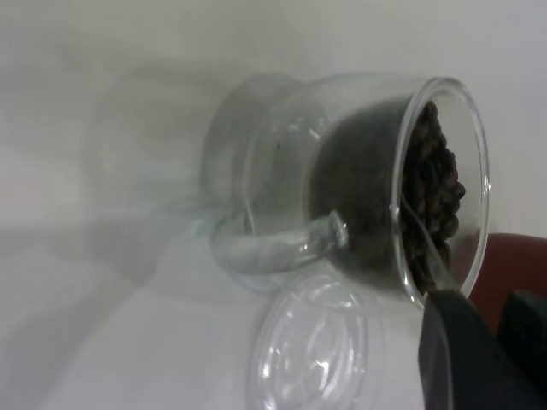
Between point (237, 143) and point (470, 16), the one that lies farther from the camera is point (470, 16).
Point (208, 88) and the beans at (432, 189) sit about 0.094 metres from each other.
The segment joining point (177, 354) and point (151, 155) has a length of 0.077 metres.
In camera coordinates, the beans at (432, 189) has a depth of 0.192 metres.
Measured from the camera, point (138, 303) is 0.188 metres away.
